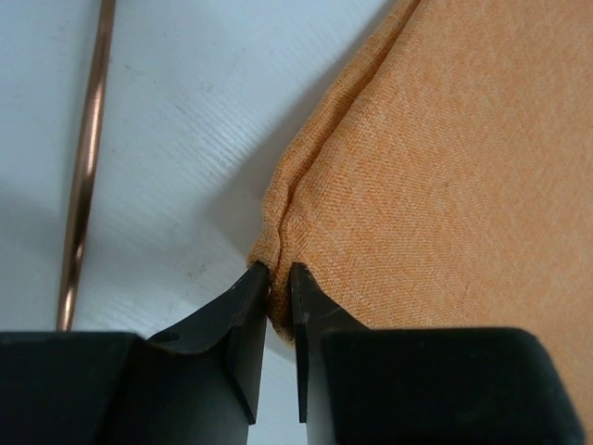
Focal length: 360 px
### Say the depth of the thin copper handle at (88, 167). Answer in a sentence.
Looking through the camera, the thin copper handle at (88, 167) is about 14.0cm away.

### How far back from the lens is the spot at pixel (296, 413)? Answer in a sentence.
The range from the camera to the spot at pixel (296, 413) is 21.7cm.

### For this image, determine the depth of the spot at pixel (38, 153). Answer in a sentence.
The picture puts the spot at pixel (38, 153) at a depth of 13.2cm.

